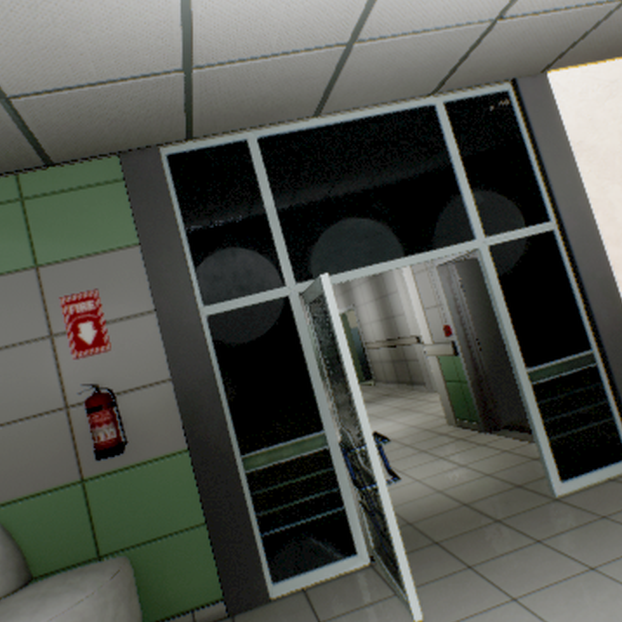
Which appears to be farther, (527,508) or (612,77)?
(612,77)

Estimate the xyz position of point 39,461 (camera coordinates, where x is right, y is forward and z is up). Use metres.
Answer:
(-1.81, 3.68, -0.99)

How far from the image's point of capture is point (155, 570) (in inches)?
148

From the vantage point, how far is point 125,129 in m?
3.59

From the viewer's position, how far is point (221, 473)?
3889 millimetres

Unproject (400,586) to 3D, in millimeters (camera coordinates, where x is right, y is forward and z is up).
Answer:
(518, 3405, -1611)

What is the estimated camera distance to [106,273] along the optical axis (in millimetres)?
3881

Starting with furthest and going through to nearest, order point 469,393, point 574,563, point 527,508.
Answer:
point 469,393, point 527,508, point 574,563

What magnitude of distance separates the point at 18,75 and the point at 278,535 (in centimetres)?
330

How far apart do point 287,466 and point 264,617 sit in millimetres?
938

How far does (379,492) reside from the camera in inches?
126

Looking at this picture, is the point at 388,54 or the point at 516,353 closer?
the point at 388,54

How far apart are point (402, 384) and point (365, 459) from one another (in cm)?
941

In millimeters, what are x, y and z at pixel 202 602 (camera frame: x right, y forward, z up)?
(-737, 3811, -1935)

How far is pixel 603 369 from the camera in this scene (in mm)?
4611

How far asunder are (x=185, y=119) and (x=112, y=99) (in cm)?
61

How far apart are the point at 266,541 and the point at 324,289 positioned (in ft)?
6.28

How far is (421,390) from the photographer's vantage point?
38.3 ft

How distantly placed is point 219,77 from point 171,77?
305 mm

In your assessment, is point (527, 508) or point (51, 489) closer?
point (51, 489)

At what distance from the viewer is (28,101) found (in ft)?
9.63

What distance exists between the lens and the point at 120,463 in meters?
3.78

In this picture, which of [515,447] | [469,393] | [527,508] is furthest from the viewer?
[469,393]
